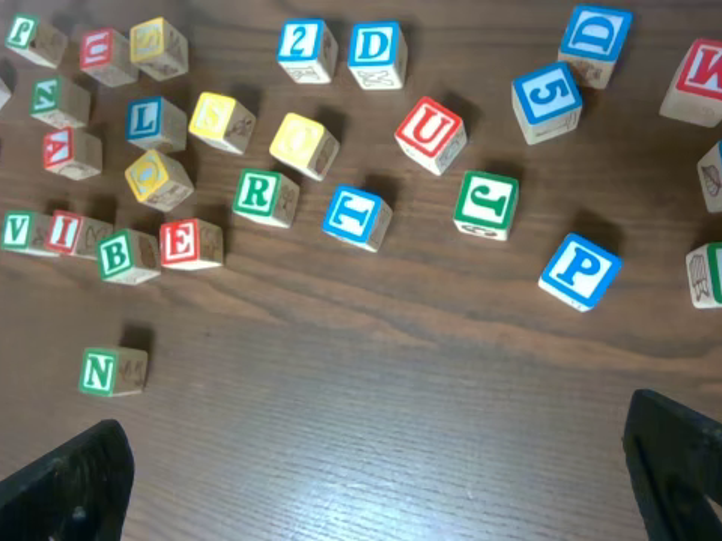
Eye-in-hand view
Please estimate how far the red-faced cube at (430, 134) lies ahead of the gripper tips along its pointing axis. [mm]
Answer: About 221 millimeters, forward only.
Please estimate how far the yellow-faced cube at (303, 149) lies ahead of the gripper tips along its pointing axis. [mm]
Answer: About 242 millimeters, forward only.
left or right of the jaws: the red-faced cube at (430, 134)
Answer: Should be right.
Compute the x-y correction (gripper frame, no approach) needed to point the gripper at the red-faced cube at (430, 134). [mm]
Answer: It's 39 millimeters right and 24 millimeters up in the gripper's frame.
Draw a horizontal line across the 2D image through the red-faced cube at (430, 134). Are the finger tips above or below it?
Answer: In the 2D image, the finger tips are below the red-faced cube at (430, 134).
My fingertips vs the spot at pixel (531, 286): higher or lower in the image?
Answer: The fingertips are lower in the image.
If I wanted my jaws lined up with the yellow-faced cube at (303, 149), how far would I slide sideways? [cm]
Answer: That's 3.8 centimeters left.
